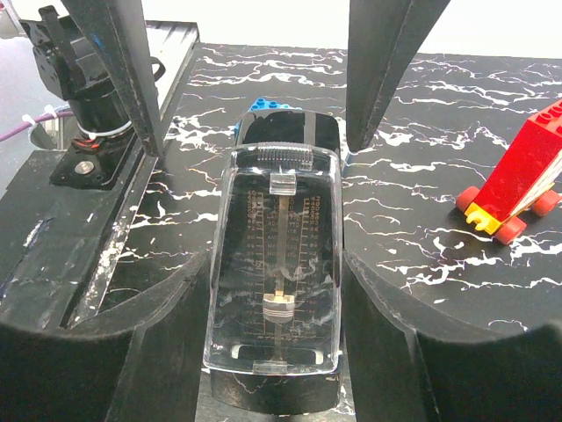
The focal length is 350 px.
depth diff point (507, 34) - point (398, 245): 26.7 centimetres
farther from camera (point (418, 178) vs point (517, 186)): Point (418, 178)
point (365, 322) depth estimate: 10.0 centimetres
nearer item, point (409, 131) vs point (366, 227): Point (366, 227)
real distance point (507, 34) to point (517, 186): 47.0 centimetres
